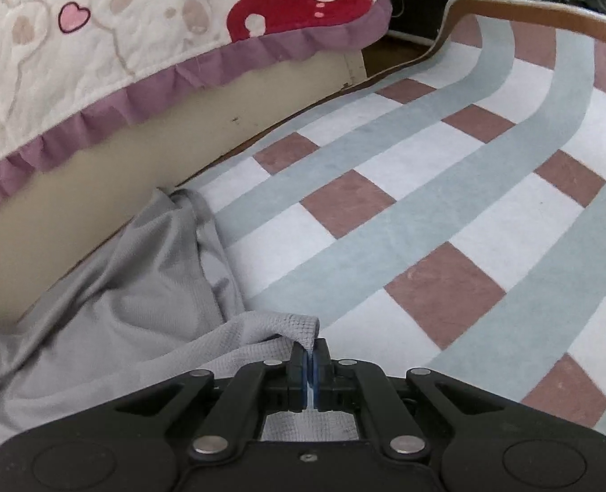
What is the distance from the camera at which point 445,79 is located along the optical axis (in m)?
0.431

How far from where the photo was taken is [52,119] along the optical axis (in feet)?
0.924

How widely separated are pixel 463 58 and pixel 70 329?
26.67 inches

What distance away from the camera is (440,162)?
321 millimetres

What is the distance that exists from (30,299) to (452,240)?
0.574 meters

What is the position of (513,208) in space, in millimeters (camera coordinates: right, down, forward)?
(189, -38, 259)

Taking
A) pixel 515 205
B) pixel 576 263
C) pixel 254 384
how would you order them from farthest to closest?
1. pixel 515 205
2. pixel 576 263
3. pixel 254 384

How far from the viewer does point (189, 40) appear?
313 mm

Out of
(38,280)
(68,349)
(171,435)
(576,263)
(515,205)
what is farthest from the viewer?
(38,280)

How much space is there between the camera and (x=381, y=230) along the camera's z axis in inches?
11.28

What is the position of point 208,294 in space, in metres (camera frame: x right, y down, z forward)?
(-0.084, 0.042, 0.285)

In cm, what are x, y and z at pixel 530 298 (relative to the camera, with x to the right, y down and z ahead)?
(16.9, 3.5, 20.6)

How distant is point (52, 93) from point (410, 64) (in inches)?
20.67

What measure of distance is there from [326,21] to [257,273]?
32.9cm

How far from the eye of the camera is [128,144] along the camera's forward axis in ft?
1.198

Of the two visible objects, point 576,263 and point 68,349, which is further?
point 68,349

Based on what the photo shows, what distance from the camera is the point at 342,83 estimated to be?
18.53 inches

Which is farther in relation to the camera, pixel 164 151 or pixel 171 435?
pixel 164 151

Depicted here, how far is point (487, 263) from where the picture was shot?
236 mm

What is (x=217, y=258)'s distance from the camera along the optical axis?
313 mm

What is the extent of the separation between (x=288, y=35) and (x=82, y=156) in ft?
0.968

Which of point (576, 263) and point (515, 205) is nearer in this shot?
point (576, 263)

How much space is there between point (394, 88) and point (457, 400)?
469mm
